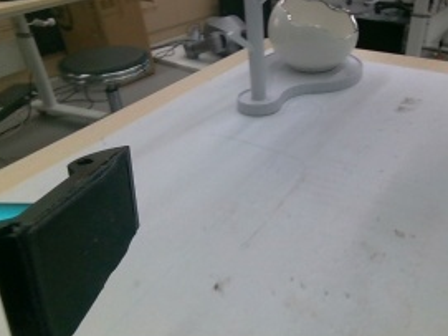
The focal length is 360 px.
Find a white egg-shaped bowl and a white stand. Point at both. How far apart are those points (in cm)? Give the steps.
White egg-shaped bowl: at (313, 30), depth ≈ 48.5 cm
White stand: at (260, 103), depth ≈ 45.5 cm
Gap across the image ≈ 12.4 cm
Depth gap = 48.5 - 45.5 = 3.0 cm
Straight-line distance = √(gap across the image² + depth gap²) = √(12.4² + 3.0²) = 12.8 cm
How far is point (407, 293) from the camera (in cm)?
23.6
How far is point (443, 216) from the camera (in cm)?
29.8
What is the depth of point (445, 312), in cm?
22.4
